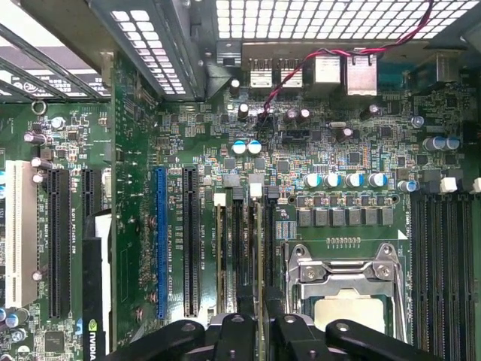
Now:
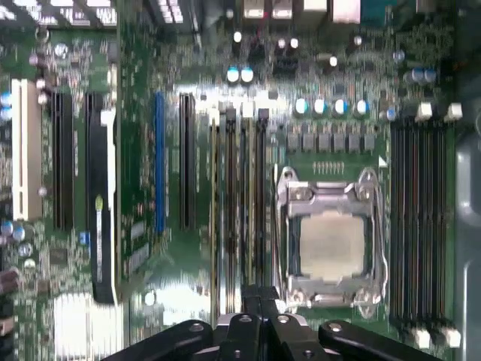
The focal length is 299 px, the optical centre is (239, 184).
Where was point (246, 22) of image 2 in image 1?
[253, 90]
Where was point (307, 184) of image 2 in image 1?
[320, 263]
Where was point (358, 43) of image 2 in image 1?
[374, 111]
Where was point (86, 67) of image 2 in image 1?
[84, 139]
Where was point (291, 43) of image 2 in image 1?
[302, 113]
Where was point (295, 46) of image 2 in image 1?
[306, 115]
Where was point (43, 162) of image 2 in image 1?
[39, 240]
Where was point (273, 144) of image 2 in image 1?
[283, 217]
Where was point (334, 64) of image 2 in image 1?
[349, 134]
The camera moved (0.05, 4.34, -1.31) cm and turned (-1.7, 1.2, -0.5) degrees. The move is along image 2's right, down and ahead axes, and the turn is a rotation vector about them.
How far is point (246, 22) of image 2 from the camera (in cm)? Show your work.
In image 1: (253, 90)
Lens distortion: small
Corrected for the turn = (253, 90) rotated by (1.7, -1.2, 0.5) degrees = (248, 80)
Parallax in y = 80 − 22 = 58 px
Pixels from centre = 80 − 184 = -104 px
Depth = (focal length × move down − pixels from centre × move ahead) ÷ parallax = (299 × 4.34 − (-104) × (-1.31)) ÷ 58 = (1297.66 − 136.24) ÷ 58 = 1161.42 ÷ 58 = 20.0 cm
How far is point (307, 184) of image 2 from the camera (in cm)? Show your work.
In image 1: (320, 263)
Lens distortion: small
Corrected for the turn = (320, 263) rotated by (1.7, -1.2, 0.5) degrees = (312, 254)
Parallax in y = 254 − 184 = 70 px
Pixels from centre = 254 − 184 = 70 px
Depth = (focal length × move down − pixels from centre × move ahead) ÷ parallax = (299 × 4.34 − 70 × (-1.31)) ÷ 70 = (1297.66 − (-91.7)) ÷ 70 = 1389.36 ÷ 70 = 19.8 cm
